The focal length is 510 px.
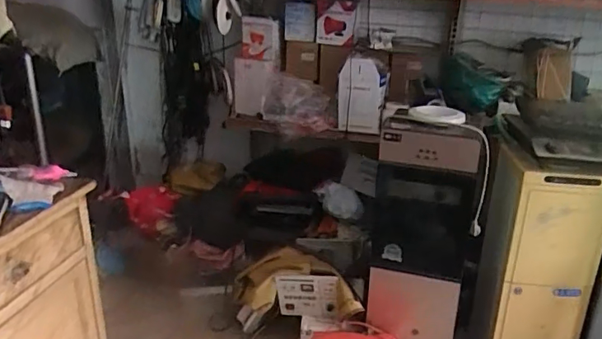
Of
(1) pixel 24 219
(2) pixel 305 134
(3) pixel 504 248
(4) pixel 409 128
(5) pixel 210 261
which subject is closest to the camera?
(1) pixel 24 219

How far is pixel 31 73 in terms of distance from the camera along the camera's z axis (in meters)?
2.16

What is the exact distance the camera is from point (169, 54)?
83.29 inches

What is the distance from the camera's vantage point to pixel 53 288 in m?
1.27

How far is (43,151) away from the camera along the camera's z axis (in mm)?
2295

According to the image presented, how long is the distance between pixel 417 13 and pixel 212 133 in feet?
3.12

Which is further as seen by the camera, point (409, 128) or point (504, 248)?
point (504, 248)

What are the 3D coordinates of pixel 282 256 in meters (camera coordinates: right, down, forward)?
(-0.058, 0.290, 1.717)

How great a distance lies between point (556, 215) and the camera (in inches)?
52.35

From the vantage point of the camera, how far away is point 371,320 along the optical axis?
60.71 inches

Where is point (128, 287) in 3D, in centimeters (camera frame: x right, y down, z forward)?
(-63.0, 43.5, 194.5)

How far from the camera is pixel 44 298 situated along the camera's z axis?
1.25 meters

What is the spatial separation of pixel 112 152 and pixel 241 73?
895 mm

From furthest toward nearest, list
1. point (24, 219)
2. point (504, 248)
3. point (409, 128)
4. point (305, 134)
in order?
point (305, 134), point (504, 248), point (409, 128), point (24, 219)

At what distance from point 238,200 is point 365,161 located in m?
0.51

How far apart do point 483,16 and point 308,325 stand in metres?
1.09

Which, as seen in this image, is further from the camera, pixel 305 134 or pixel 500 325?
pixel 305 134

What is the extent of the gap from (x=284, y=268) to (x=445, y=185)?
62.2cm

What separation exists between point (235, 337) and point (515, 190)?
1102mm

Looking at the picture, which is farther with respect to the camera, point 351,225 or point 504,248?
point 351,225

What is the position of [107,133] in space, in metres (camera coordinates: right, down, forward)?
(-0.849, -0.161, 2.333)

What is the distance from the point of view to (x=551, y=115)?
123.5 cm

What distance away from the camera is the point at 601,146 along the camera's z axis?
1.22 metres
